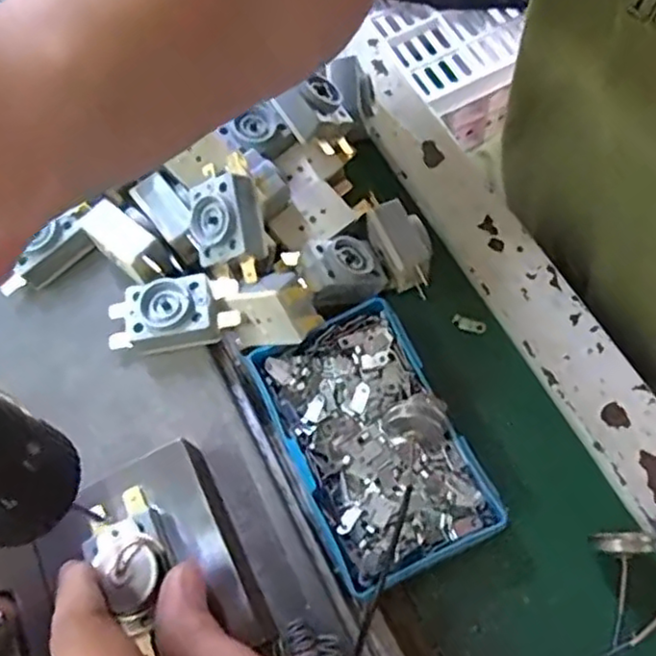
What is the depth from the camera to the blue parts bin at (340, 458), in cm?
28.3
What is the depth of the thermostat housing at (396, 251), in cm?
32.6
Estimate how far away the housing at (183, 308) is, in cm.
29.0
